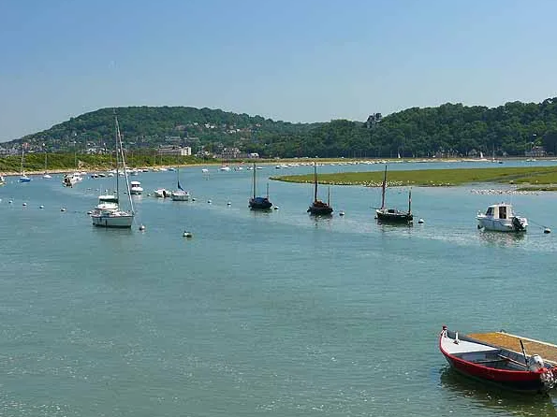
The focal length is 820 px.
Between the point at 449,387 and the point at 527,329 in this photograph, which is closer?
the point at 449,387

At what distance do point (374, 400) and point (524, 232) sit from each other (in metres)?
54.6

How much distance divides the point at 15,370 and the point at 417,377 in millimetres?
16410

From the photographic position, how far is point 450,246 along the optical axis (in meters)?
72.0

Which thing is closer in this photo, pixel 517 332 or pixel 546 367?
pixel 546 367

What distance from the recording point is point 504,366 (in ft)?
103

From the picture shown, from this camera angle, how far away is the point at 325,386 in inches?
1235

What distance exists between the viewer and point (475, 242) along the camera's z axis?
7433 cm

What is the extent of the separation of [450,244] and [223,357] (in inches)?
1655

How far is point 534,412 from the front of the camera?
28842 mm

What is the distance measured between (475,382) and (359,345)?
6446 millimetres

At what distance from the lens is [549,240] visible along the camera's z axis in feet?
245

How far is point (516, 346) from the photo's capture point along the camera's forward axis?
112ft

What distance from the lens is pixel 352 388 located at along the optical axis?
31146mm

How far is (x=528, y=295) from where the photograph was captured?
48.7 metres

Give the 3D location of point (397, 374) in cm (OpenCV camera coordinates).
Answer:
(472, 661, 3288)

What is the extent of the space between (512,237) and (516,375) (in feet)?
163

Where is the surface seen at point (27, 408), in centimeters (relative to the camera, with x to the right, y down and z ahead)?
(-905, 721, 2931)

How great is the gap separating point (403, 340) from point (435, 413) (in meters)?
9.06

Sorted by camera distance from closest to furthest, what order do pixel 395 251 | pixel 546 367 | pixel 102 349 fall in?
1. pixel 546 367
2. pixel 102 349
3. pixel 395 251

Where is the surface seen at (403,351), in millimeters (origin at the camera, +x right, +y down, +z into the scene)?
(5412, 6215, 36003)

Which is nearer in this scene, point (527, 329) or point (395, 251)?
point (527, 329)

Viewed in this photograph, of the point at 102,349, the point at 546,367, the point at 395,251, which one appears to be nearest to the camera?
the point at 546,367
